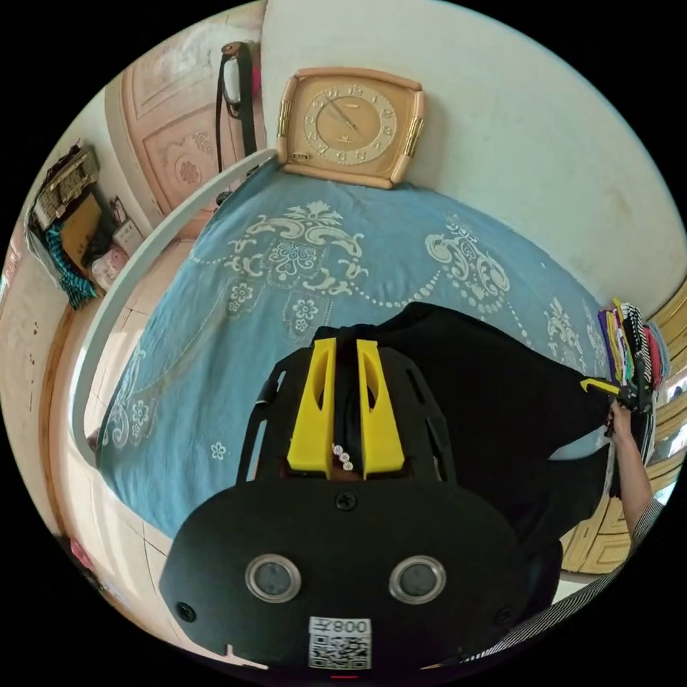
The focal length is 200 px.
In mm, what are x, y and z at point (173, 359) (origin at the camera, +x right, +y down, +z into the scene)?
(-272, 17, 250)

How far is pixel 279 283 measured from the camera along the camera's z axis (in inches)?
12.74

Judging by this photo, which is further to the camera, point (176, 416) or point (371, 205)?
point (371, 205)

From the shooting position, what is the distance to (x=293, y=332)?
294mm

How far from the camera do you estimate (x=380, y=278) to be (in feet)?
1.153

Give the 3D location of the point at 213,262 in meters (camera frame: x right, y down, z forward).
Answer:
(-0.255, -0.168, 0.321)

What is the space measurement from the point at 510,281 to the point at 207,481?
2.462ft

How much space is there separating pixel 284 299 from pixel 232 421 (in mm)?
200

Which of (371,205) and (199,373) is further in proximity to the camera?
(371,205)

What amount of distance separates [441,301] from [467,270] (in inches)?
5.74

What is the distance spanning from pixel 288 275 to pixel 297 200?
0.880ft

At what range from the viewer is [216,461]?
209 mm

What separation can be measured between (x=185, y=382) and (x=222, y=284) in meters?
0.178

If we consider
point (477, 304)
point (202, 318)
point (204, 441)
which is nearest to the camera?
point (204, 441)

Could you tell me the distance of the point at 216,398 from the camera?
0.242 meters

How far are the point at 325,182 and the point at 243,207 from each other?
0.249 m

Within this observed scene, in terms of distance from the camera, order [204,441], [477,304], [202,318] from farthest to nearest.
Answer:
[477,304], [202,318], [204,441]

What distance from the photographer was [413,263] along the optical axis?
1.235 ft

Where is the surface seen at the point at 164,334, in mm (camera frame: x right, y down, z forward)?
(-309, -25, 260)

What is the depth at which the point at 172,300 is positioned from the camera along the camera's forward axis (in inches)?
11.15

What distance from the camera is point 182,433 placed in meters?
0.213

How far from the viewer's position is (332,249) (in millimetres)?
367

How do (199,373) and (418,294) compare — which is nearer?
(199,373)
